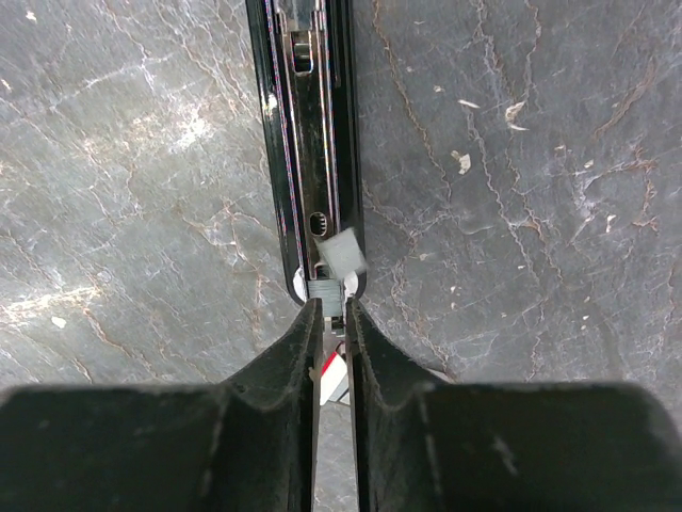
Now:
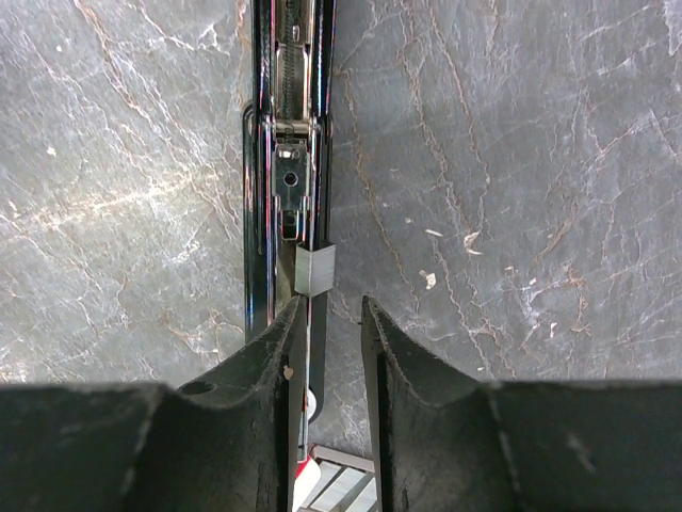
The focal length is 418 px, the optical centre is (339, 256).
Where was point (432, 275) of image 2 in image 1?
[466, 157]
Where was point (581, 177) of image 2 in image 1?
[666, 21]
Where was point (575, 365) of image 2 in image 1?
[635, 265]
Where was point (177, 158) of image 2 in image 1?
[166, 18]
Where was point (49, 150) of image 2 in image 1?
[28, 15]
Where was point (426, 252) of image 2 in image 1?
[459, 128]
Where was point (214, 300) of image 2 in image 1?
[226, 187]
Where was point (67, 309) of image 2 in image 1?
[81, 199]
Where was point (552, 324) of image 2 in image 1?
[610, 217]
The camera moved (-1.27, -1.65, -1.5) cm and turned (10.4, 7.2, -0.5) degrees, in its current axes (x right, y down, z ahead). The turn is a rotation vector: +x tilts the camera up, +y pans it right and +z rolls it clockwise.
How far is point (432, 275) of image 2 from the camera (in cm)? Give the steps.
In image 1: (466, 157)
Lens distortion: small
Without the rotation = (466, 157) rotated by (-10.4, -7.2, 0.5) degrees = (408, 237)
Shift in y = 237 - 275 = -38 px
Pixels from centre = 237 - 256 = -19 px
Depth = (focal length × move down - pixels from centre × move ahead) / shift = (418 × (-1.65) - (-19) × (-1.5)) / (-38) = (-689.7 - 28.5) / (-38) = -718.2 / (-38) = 18.9 cm
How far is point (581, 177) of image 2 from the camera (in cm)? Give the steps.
In image 1: (666, 21)
Lens distortion: small
Without the rotation = (666, 21) rotated by (-10.4, -7.2, 0.5) degrees = (570, 129)
Shift in y = 129 - 177 = -48 px
Pixels from centre = 129 - 256 = -127 px
Depth = (focal length × move down - pixels from centre × move ahead) / shift = (418 × (-1.65) - (-127) × (-1.5)) / (-48) = (-689.7 - 190.5) / (-48) = -880.2 / (-48) = 18.3 cm
